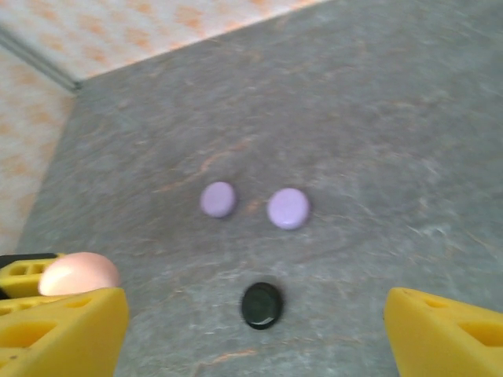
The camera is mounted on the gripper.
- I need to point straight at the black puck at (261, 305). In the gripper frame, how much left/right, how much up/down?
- 0.3 in right and 7.3 in down
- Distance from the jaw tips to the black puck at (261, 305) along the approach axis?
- 6.7 in
